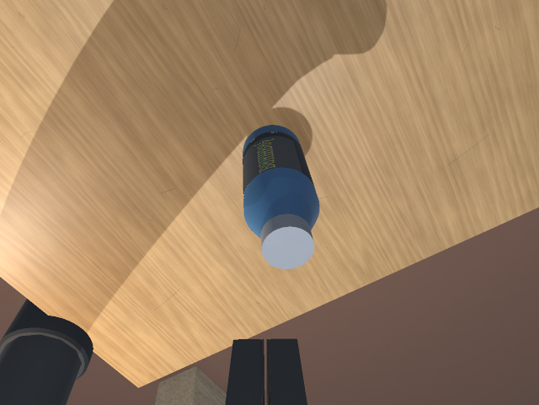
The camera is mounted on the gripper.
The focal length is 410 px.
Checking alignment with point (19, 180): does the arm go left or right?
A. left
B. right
A.
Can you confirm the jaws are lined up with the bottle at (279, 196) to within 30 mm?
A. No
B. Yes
B.
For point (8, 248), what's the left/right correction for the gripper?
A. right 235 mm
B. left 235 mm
B.
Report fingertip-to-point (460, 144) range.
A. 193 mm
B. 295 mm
B.
